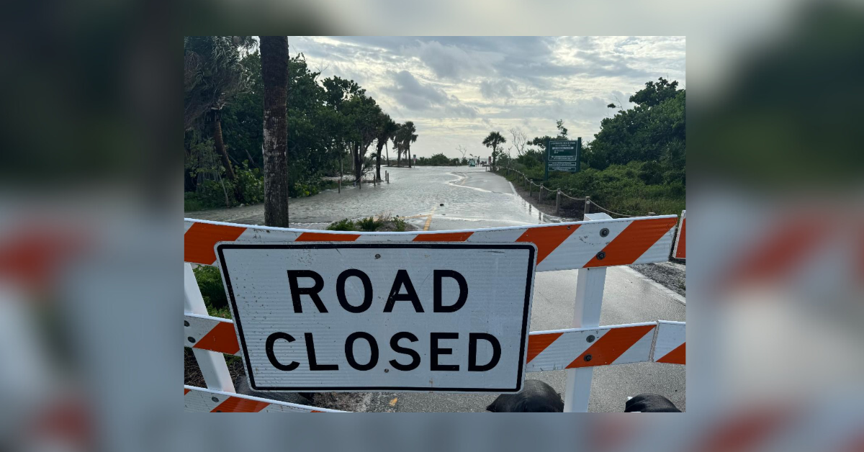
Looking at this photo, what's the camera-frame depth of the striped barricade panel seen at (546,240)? 2.2 m
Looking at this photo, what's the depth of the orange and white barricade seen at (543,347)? 2.3 m
